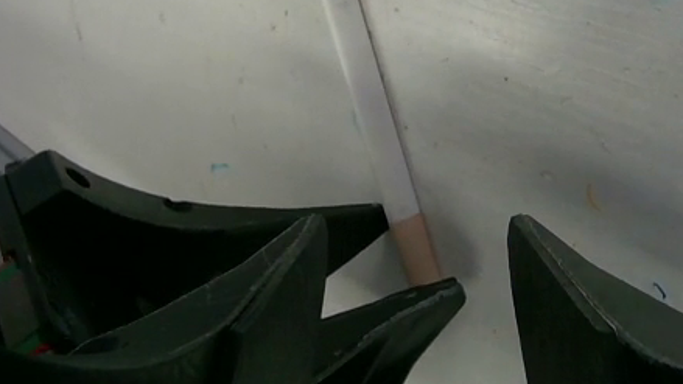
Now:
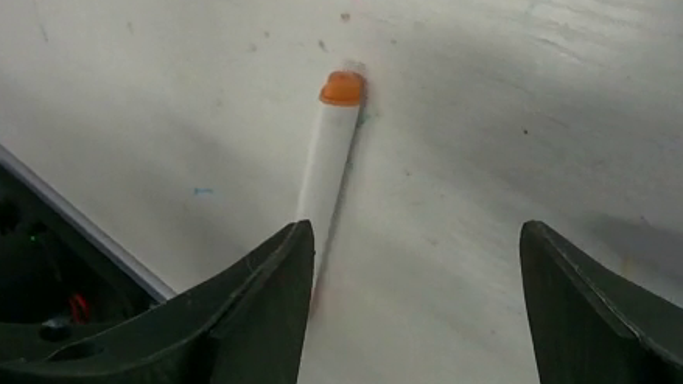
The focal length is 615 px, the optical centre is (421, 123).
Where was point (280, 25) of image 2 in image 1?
[299, 4]
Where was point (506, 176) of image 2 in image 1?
[490, 120]
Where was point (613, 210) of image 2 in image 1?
[579, 140]
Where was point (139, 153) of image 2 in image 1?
[161, 136]
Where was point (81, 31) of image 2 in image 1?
[115, 26]
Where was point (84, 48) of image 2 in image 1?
[117, 42]
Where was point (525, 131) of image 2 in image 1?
[505, 78]
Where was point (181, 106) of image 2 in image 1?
[204, 87]
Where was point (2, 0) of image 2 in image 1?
[41, 3]
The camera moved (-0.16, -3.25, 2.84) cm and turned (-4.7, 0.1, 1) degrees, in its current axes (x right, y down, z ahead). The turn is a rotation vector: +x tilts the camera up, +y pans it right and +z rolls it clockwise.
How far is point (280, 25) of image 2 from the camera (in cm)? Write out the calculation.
Match in image 1: (299, 4)
Lens distortion: small
Corrected for the turn = (299, 4) rotated by (4.7, -0.1, -1) degrees = (293, -47)
Shift in y = -47 - 25 = -72 px
Pixels from centre = -47 - 123 = -170 px
Depth = (focal length * move down - pixels from centre * move ahead) / shift = (615 * (-3.25) - (-170) * 2.84) / (-72) = (-1998.75 - (-482.8)) / (-72) = -1515.95 / (-72) = 21.1 cm
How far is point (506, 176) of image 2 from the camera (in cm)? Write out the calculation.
Match in image 1: (490, 120)
Lens distortion: small
Corrected for the turn = (490, 120) rotated by (4.7, -0.1, -1) degrees = (489, 68)
Shift in y = 68 - 176 = -108 px
Pixels from centre = 68 - 123 = -55 px
Depth = (focal length * move down - pixels from centre * move ahead) / shift = (615 * (-3.25) - (-55) * 2.84) / (-108) = (-1998.75 - (-156.2)) / (-108) = -1842.55 / (-108) = 17.1 cm
